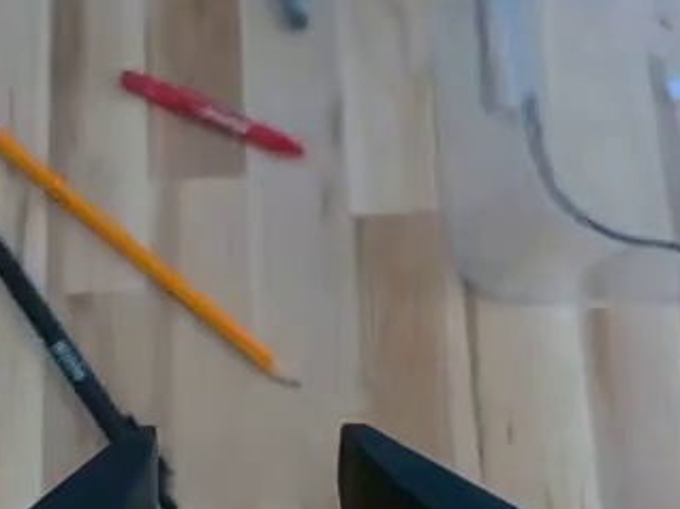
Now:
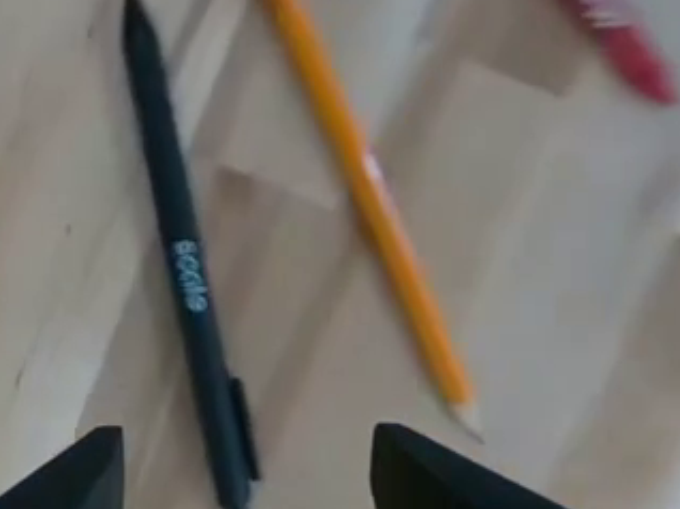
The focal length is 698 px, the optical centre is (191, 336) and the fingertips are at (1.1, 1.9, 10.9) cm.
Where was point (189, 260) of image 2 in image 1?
[66, 352]
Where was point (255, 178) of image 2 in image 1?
[89, 292]
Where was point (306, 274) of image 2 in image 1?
[143, 332]
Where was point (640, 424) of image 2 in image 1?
[397, 331]
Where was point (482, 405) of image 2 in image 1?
[289, 362]
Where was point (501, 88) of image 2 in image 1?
[208, 185]
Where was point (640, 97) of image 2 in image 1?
[287, 157]
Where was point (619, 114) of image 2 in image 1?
[281, 171]
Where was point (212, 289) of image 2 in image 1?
[88, 364]
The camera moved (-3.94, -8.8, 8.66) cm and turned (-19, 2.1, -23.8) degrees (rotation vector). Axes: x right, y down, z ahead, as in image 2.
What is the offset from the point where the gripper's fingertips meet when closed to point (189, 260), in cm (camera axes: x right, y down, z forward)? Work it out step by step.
Same point in image 1: (66, 352)
Lens distortion: small
Corrected for the turn = (66, 352) rotated by (19, -2.1, 23.8) degrees = (86, 57)
Parallax in y = 57 − 260 = -203 px
Pixels from centre = 57 − 336 = -279 px
Depth = (focal length × move down − pixels from centre × move ahead) ÷ parallax = (698 × (-8.8) − (-279) × 8.66) ÷ (-203) = (-6142.4 − (-2416.14)) ÷ (-203) = -3726.26 ÷ (-203) = 18.4 cm
Right of the camera = (x − centre x) × depth ÷ focal length = (189 − 191) × 18.4 ÷ 698 = -0.1 cm
Down from the camera = (y − centre y) × depth ÷ focal length = (260 − 336) × 18.4 ÷ 698 = -2.0 cm
From the fingertips = (right, down, depth) − fingertips = (-0.1, -2.0, 18.4) − (1.1, 1.9, 10.9) = (-1.2, -3.9, 7.5) cm
If I closed now, would that point be between the fingertips? no
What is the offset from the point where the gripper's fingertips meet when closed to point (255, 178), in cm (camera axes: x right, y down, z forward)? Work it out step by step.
Same point in image 1: (89, 292)
Lens distortion: small
Corrected for the turn = (89, 292) rotated by (19, -2.1, 23.8) degrees = (133, 3)
Parallax in y = 3 − 178 = -175 px
Pixels from centre = 3 − 336 = -333 px
Depth = (focal length × move down − pixels from centre × move ahead) ÷ parallax = (698 × (-8.8) − (-333) × 8.66) ÷ (-175) = (-6142.4 − (-2883.78)) ÷ (-175) = -3258.62 ÷ (-175) = 18.6 cm
Right of the camera = (x − centre x) × depth ÷ focal length = (255 − 191) × 18.6 ÷ 698 = 1.7 cm
Down from the camera = (y − centre y) × depth ÷ focal length = (178 − 336) × 18.6 ÷ 698 = -4.2 cm
From the fingertips = (right, down, depth) − fingertips = (1.7, -4.2, 18.6) − (1.1, 1.9, 10.9) = (0.6, -6.1, 7.7) cm
If I closed now, would that point be between the fingertips? no
